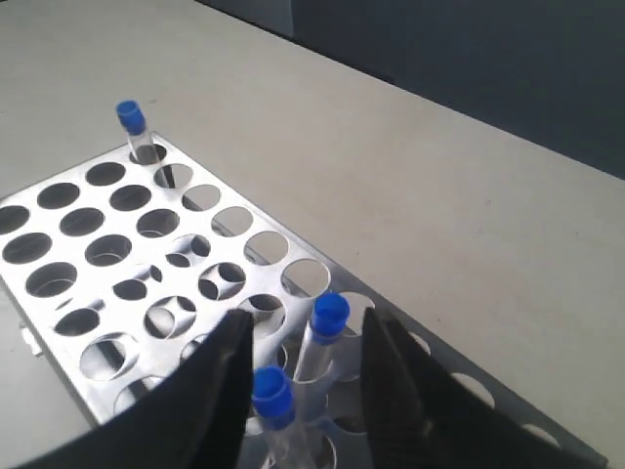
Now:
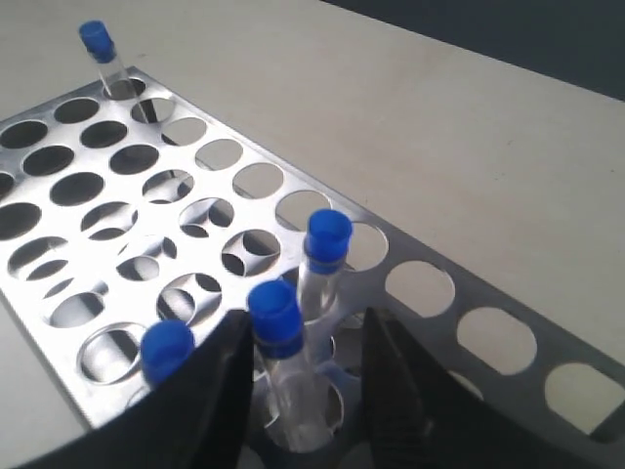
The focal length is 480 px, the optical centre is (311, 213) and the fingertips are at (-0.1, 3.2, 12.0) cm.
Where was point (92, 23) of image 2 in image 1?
[127, 103]
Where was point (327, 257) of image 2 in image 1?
[328, 333]
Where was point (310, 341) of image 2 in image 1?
[306, 401]
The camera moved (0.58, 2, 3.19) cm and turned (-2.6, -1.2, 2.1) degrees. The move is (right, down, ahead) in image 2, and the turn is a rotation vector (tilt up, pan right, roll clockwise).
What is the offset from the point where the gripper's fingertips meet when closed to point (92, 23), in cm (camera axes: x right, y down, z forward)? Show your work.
Match in image 1: (127, 103)
Lens distortion: small
With the camera's turn undone = (127, 103) rotated by (2.6, 1.2, -2.1) degrees = (132, 87)
Shift in y = 87 - 23 = 64 px
Pixels from centre = 87 - 213 = -126 px
Depth = (focal length · move down - pixels from centre · move ahead) / shift = (480 · 2 - (-126) · 3.19) / 64 = (960 - (-401.94)) / 64 = 1361.94 / 64 = 21.3 cm
Right of the camera ≈ -9.5 cm
Down from the camera ≈ -8.3 cm
From the fingertips = (right, down, depth) - fingertips = (-9.5, -8.3, 21.3) - (-0.1, 3.2, 12.0) = (-9.4, -11.5, 9.3) cm
If I closed now, would that point be between the fingertips? no
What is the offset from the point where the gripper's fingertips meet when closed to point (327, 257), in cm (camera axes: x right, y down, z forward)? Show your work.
Match in image 1: (328, 333)
Lens distortion: small
With the camera's turn undone = (328, 333) rotated by (2.6, 1.2, -2.1) degrees = (342, 309)
Shift in y = 309 - 257 = 52 px
Pixels from centre = 309 - 213 = 96 px
Depth = (focal length · move down - pixels from centre · move ahead) / shift = (480 · 2 - 96 · 3.19) / 52 = (960 - 306.24) / 52 = 653.76 / 52 = 12.6 cm
Right of the camera = (x - centre x) · depth / focal length = (327 - 311) · 12.6 / 480 = 0.4 cm
Down from the camera = (y - centre y) · depth / focal length = (257 - 213) · 12.6 / 480 = 1.2 cm
From the fingertips = (right, down, depth) - fingertips = (0.4, 1.2, 12.6) - (-0.1, 3.2, 12.0) = (0.5, -2.0, 0.6) cm
If I closed now, would that point be between the fingertips? maybe
